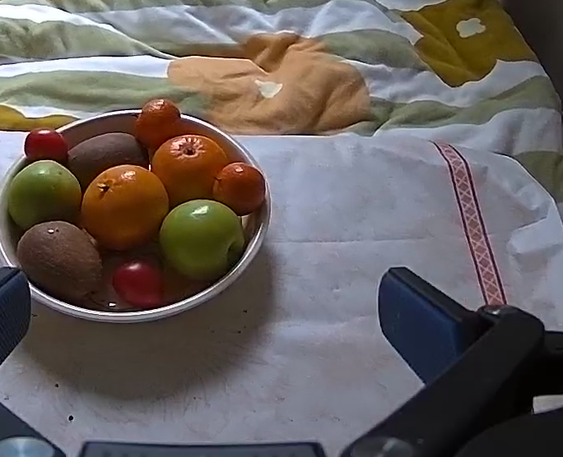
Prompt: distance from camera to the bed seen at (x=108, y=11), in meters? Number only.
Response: 0.914

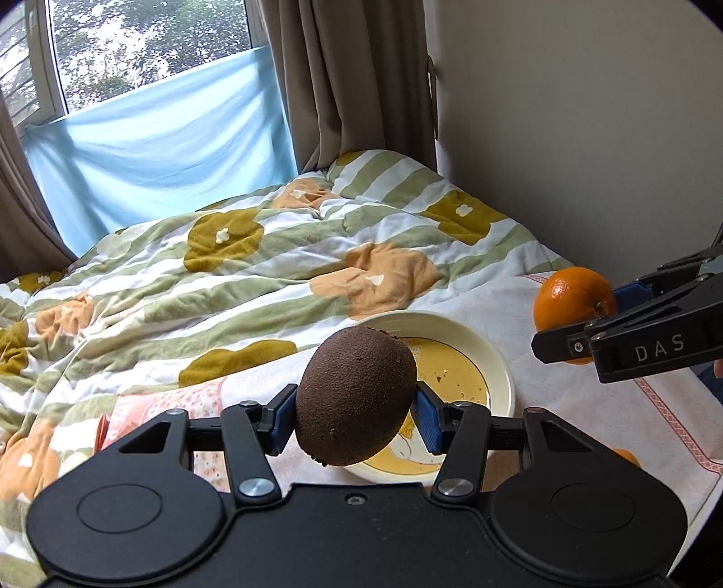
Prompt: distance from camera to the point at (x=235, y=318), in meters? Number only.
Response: 0.687

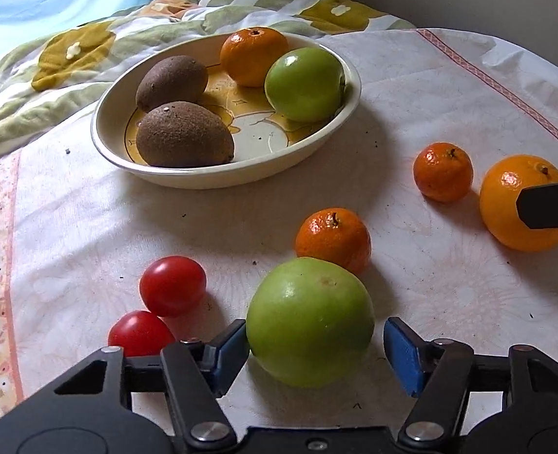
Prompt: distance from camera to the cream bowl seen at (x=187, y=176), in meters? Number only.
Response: 0.188

